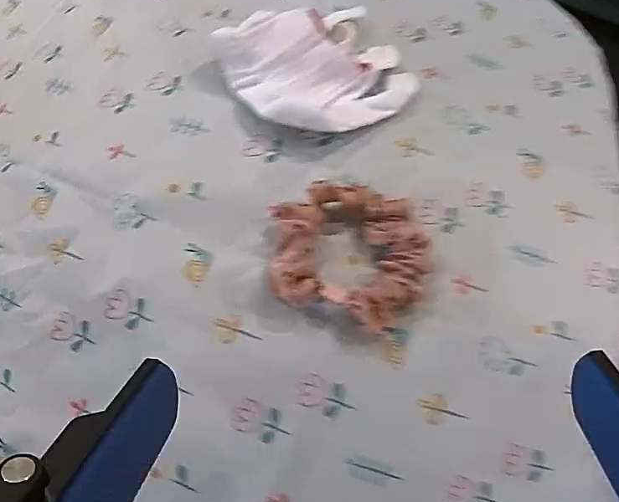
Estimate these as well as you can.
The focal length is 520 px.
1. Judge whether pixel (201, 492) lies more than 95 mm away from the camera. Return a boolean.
True
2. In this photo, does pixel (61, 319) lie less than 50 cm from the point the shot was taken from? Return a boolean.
True
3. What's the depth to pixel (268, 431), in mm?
211 mm
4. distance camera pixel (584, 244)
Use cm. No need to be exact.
25 cm
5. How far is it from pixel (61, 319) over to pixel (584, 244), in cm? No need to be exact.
27 cm
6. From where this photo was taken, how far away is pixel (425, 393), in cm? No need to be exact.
22 cm
